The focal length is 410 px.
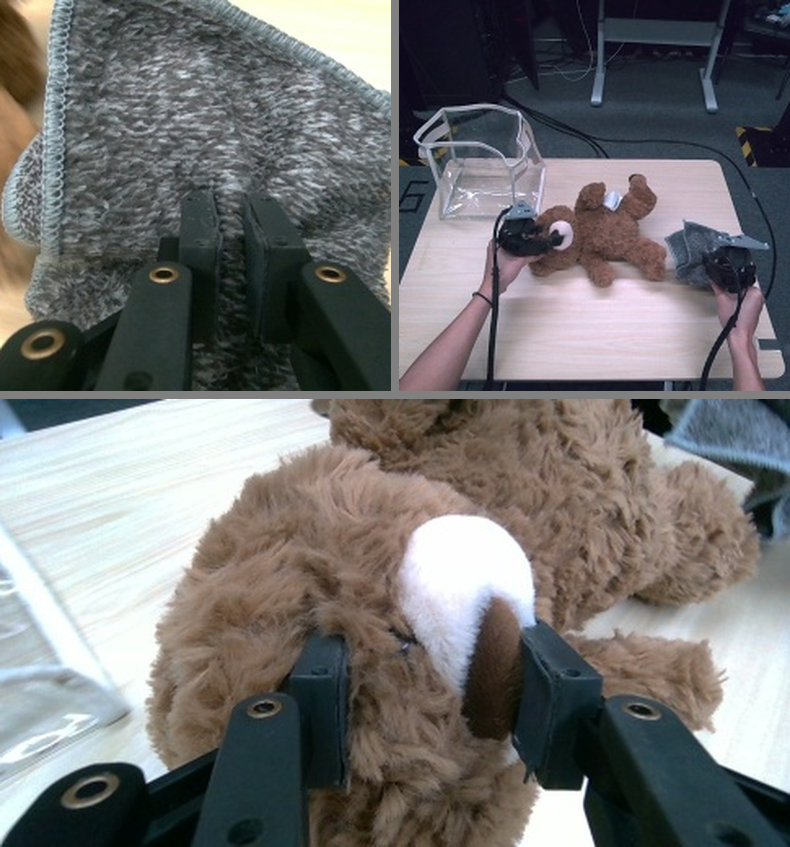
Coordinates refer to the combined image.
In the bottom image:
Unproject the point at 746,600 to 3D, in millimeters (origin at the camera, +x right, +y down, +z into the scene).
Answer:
(246, -16, 280)

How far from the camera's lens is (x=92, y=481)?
0.849ft

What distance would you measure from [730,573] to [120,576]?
345mm

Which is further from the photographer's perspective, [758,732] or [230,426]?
[230,426]

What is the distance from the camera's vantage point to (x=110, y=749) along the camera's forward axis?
16.4 cm

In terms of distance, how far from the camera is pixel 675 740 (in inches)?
2.39

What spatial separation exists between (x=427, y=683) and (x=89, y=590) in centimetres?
20.7

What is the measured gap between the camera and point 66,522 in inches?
9.25

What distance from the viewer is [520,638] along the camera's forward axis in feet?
0.294

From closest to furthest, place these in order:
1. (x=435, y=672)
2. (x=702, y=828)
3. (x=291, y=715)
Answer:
(x=702, y=828) → (x=291, y=715) → (x=435, y=672)

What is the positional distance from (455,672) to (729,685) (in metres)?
0.230

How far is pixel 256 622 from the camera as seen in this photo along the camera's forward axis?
0.091 meters

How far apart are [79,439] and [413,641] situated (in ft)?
1.069

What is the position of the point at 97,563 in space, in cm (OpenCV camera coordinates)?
(-16.3, -3.2, 22.0)

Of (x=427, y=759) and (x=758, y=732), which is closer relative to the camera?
(x=427, y=759)

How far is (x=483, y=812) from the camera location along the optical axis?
89 millimetres

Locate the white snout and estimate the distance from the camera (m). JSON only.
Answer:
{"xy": [463, 600], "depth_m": 0.088}

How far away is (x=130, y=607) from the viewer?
20.7 centimetres
